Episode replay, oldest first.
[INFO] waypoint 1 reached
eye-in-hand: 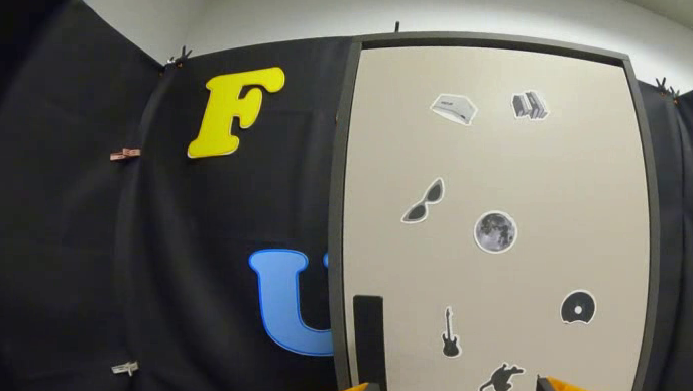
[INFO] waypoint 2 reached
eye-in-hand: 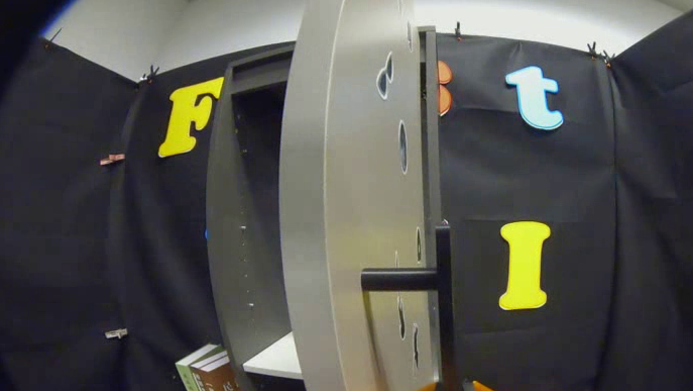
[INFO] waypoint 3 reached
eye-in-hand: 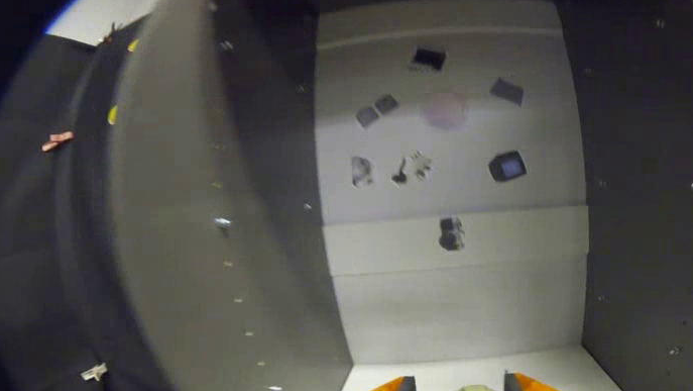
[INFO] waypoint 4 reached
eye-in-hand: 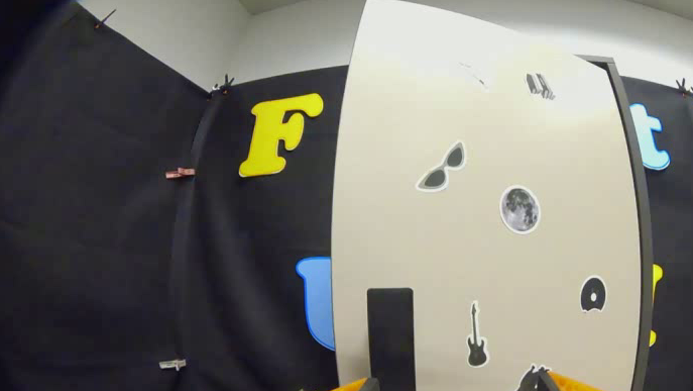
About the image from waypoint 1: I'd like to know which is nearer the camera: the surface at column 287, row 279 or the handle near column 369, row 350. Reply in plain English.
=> Pretty sure it's the handle near column 369, row 350.
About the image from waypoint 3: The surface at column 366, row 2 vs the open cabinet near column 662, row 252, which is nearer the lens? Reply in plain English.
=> It looks like the open cabinet near column 662, row 252 is nearer.
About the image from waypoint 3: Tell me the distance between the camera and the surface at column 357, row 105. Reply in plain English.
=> Its depth is about 43.8 cm.
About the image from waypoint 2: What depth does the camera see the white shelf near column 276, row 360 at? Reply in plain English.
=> I'd estimate 54.2 cm.
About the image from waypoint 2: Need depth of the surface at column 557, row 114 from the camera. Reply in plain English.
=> Maybe 88.9 cm.
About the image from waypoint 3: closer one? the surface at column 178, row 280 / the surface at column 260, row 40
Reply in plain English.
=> I'd say the surface at column 178, row 280.
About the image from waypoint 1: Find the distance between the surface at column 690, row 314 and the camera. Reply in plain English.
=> Approximately 55.4 cm.
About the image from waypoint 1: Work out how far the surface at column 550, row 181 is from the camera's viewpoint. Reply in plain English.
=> It's 28.4 cm away.
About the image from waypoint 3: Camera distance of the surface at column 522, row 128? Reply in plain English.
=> Approximately 37.8 cm.
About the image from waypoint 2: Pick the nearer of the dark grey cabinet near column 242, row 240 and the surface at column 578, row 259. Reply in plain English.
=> Looks like the dark grey cabinet near column 242, row 240.
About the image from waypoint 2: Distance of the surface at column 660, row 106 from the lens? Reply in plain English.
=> I'd estimate 62.7 cm.
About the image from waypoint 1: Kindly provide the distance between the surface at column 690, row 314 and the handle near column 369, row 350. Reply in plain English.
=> Just about 111.2 cm.
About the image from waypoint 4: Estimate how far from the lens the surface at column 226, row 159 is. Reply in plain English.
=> I'd estimate 105.4 cm.
